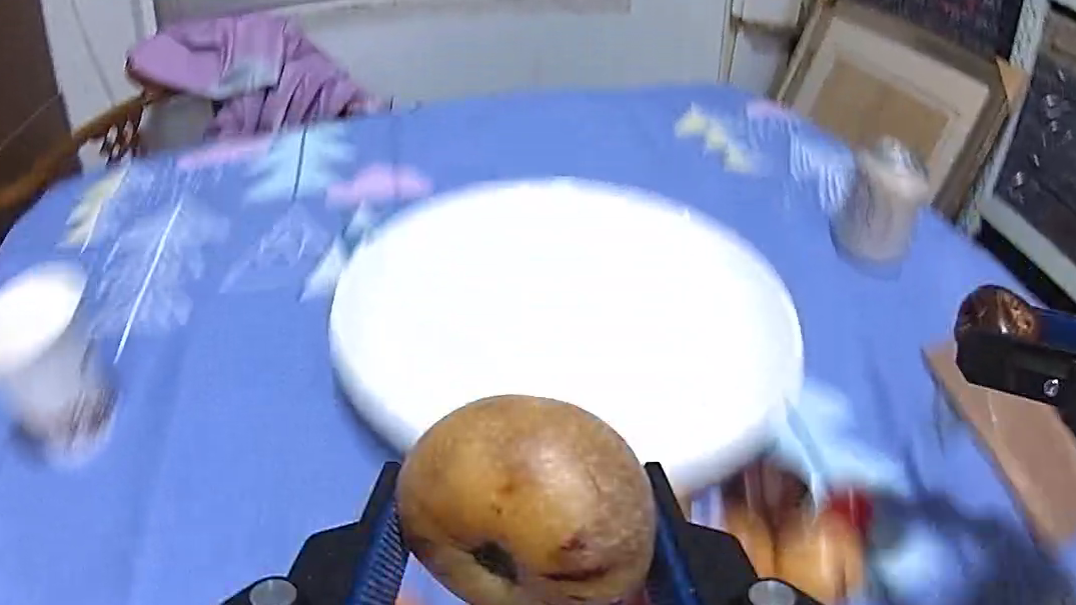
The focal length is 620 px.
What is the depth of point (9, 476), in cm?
24.7
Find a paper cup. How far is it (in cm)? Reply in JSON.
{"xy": [34, 348], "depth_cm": 22.3}
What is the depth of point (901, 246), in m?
0.422
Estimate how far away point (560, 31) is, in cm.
137.0
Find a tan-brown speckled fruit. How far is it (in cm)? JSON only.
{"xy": [523, 508], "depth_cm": 9.1}
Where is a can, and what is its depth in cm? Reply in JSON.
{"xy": [880, 204], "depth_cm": 40.2}
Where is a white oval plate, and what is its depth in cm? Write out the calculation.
Location: (565, 318)
Endpoints: (334, 292), (803, 358)
Apparent size = sqrt((803 - 334)^2 + (358 - 292)^2) = 474 px
Physical size ≈ 25.3 cm
Depth = focal length * physical size / apparent size = 620 * 25.3 / 474 = 33.1 cm
